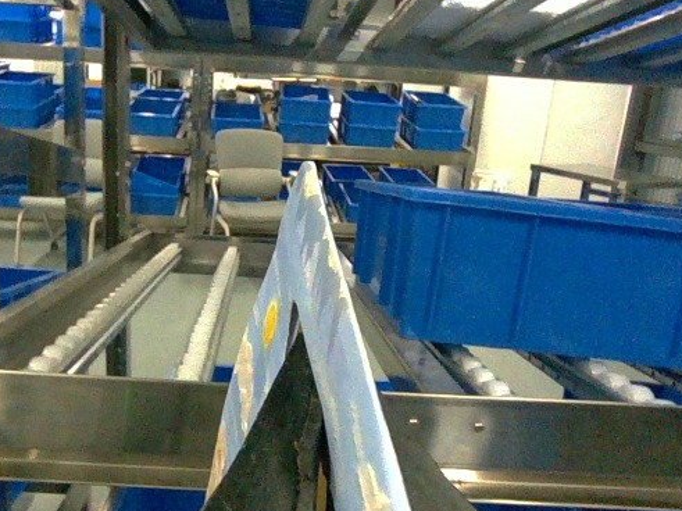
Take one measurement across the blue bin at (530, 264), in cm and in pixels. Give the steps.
Real size: about 17.4 cm
Edge pixels: (521, 349), (538, 199)
Size in pixels = sqrt((538 - 521)^2 + (349 - 199)^2) = 151 px
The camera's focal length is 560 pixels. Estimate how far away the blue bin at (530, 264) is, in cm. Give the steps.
Depth = focal length * real size / size in pixels = 560 * 17.4 / 151 = 64.5 cm
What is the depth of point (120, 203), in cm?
124.0
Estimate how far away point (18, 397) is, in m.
0.47
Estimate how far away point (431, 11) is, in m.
0.98
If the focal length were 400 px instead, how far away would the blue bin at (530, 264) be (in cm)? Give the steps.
Depth = focal length * real size / size in pixels = 400 * 17.4 / 151 = 46.1 cm
